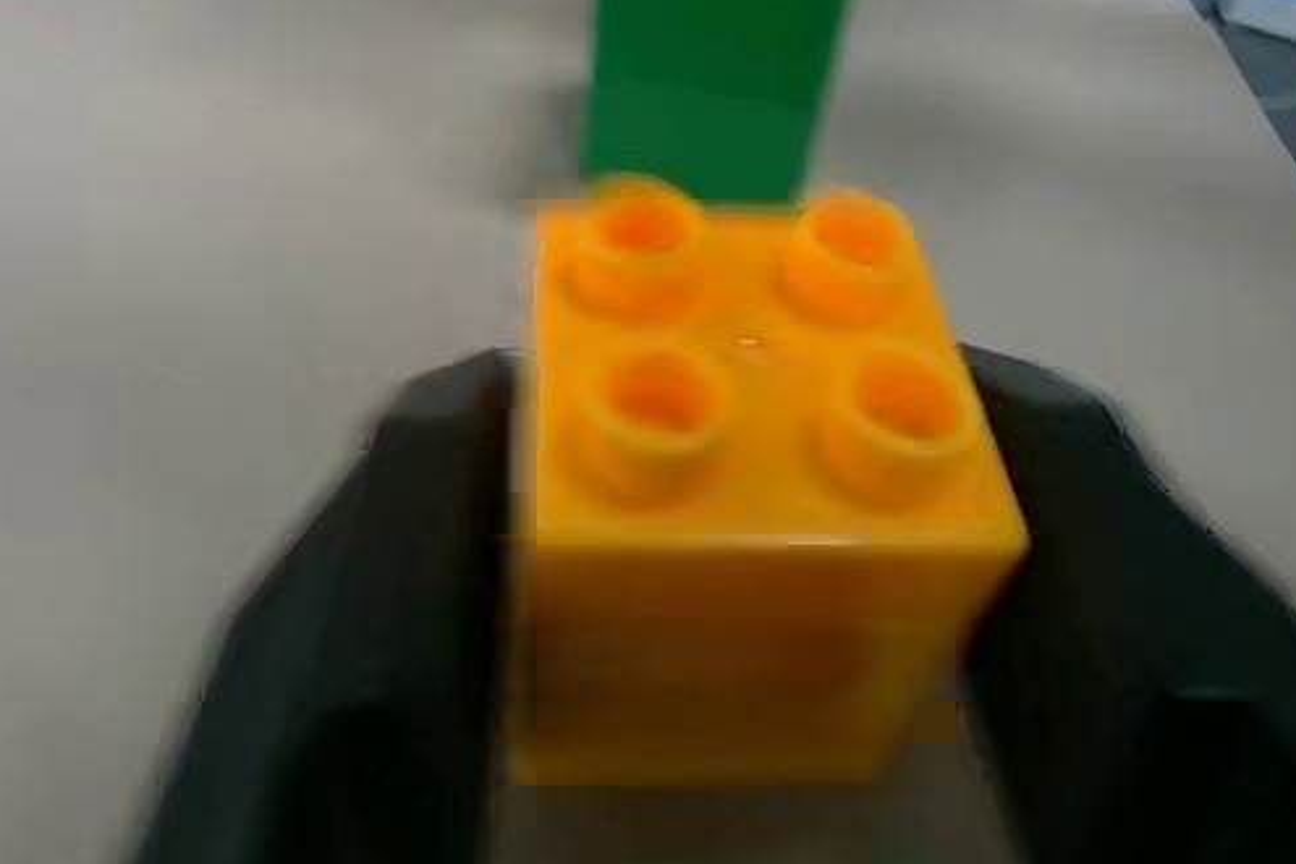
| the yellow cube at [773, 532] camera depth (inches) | 2.7 |
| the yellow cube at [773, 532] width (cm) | 3.3 |
